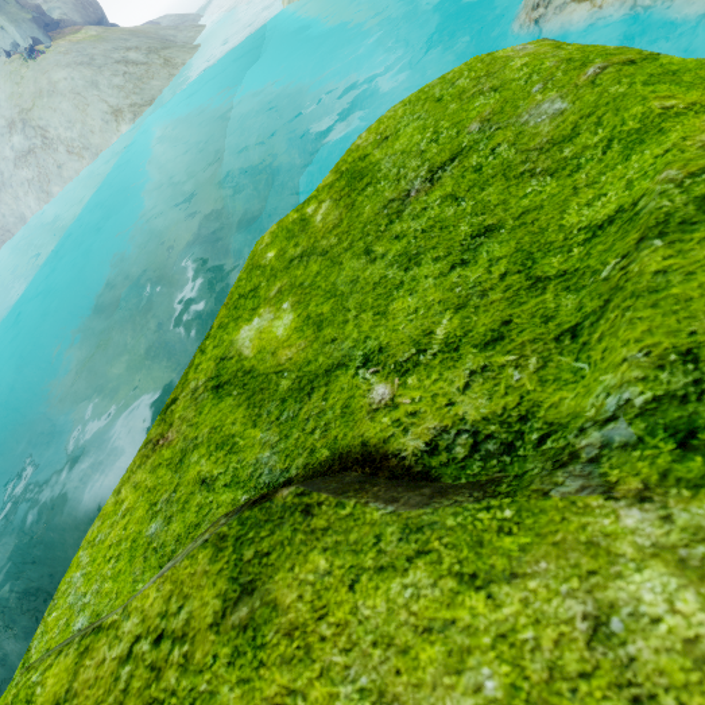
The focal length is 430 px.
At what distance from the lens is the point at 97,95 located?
32763 mm

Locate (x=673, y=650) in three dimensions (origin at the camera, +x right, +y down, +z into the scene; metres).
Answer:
(0.31, 0.28, 0.39)

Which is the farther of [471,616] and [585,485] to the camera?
[585,485]

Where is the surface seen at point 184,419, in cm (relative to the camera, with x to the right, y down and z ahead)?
(-56, 23, 143)

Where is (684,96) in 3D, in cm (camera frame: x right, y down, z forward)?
(73, -56, 97)

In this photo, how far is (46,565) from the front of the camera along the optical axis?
18.3 m

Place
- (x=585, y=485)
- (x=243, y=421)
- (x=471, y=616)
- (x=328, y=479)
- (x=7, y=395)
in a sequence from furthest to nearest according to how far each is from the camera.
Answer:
(x=7, y=395), (x=243, y=421), (x=328, y=479), (x=585, y=485), (x=471, y=616)

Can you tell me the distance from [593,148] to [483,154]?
28 centimetres

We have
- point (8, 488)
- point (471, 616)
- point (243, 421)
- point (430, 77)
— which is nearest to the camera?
point (471, 616)

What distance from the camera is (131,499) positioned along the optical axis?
1.35m

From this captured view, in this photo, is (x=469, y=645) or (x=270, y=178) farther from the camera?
(x=270, y=178)

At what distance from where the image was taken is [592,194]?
969 millimetres

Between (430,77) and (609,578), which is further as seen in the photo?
(430,77)

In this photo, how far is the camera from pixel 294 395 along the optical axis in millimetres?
1184

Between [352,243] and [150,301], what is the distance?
2435 cm

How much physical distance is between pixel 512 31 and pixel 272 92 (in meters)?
15.9

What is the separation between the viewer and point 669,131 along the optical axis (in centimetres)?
90

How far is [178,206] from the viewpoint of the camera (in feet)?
91.4

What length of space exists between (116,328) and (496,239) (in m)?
26.2

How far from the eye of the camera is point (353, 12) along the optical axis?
59.9 feet

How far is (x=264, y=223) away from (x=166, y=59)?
2682 cm

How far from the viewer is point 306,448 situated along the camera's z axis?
3.45ft

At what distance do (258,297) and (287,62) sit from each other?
23595 millimetres
